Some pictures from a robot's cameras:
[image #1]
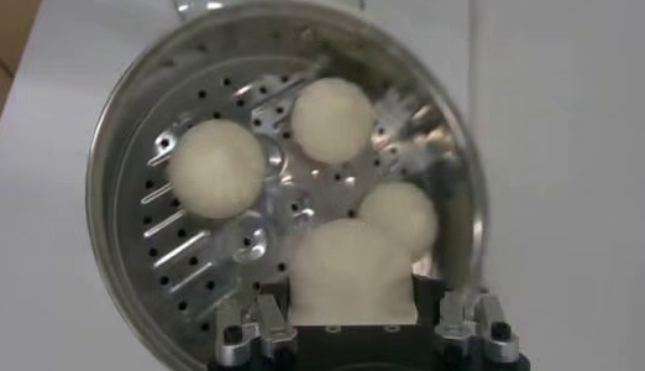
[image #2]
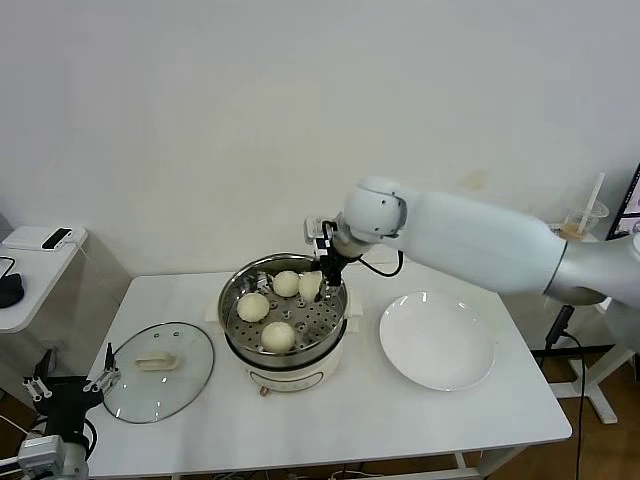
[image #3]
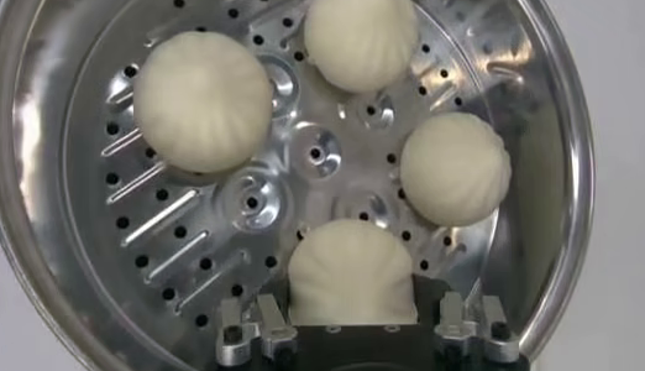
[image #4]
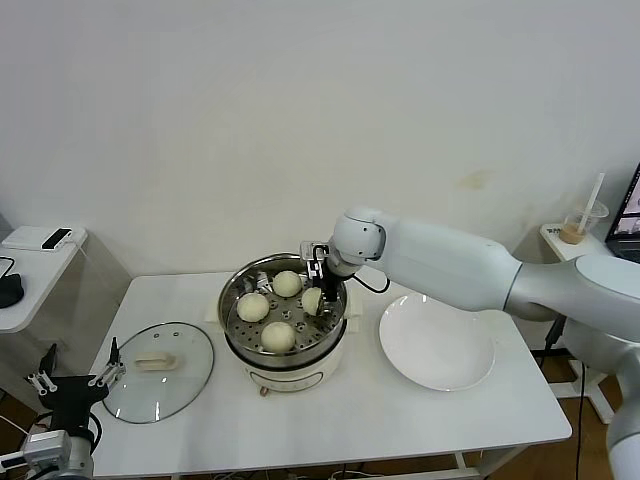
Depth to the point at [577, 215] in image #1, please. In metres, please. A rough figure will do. 0.45 m
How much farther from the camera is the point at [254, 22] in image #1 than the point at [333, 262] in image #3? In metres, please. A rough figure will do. 0.10 m
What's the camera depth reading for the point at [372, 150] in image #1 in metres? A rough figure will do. 0.39 m
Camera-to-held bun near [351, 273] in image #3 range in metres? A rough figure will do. 0.22 m
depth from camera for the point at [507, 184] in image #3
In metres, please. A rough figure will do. 0.24 m
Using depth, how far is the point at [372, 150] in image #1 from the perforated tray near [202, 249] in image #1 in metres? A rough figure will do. 0.18 m
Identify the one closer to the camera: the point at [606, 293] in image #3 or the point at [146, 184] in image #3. the point at [146, 184] in image #3
